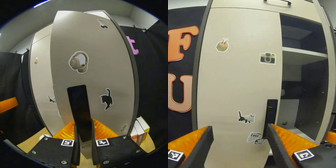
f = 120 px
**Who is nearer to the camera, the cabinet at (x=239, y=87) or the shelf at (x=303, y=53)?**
cabinet

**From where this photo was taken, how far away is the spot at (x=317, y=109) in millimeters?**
468

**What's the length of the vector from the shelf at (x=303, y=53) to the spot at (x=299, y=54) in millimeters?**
19

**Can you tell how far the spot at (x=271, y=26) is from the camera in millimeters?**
337

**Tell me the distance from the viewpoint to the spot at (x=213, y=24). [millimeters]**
312

